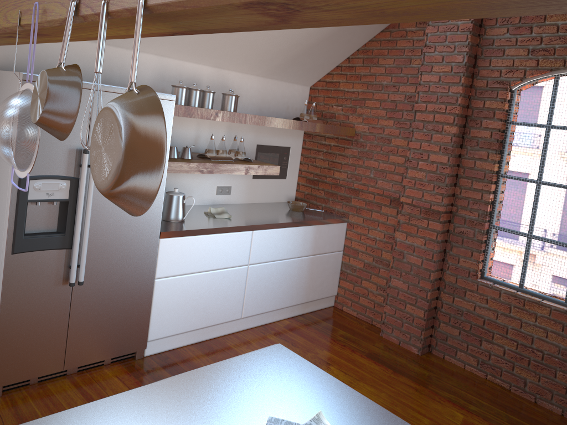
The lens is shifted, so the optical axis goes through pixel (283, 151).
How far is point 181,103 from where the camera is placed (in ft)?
11.4

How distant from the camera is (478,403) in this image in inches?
128

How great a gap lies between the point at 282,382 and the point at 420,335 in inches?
106

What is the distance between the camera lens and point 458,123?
3739 mm

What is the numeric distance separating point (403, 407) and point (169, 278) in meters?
1.73

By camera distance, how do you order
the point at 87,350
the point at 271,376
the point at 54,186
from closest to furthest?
the point at 271,376 < the point at 54,186 < the point at 87,350

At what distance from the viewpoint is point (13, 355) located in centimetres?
267

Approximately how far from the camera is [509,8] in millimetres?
587

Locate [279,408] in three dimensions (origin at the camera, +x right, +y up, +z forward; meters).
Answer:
(-0.01, -0.73, 1.37)

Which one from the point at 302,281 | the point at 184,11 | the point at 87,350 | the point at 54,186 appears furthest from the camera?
the point at 302,281

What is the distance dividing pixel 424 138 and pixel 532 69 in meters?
0.91

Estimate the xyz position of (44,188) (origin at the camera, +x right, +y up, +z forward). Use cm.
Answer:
(-130, -21, 265)

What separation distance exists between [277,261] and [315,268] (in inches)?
20.1

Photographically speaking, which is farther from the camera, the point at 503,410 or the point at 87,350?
the point at 503,410

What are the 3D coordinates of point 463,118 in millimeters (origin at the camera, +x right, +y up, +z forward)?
(1392, 257, 3774)

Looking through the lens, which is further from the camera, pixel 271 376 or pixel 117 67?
pixel 117 67

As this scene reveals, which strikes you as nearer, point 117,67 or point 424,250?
point 117,67

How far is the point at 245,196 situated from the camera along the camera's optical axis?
15.2 ft

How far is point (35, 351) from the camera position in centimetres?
275

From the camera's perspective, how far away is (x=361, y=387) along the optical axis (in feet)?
10.7

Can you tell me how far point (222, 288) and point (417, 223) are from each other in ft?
5.30

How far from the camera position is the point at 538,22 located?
3468 millimetres

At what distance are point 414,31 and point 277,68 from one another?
1252mm
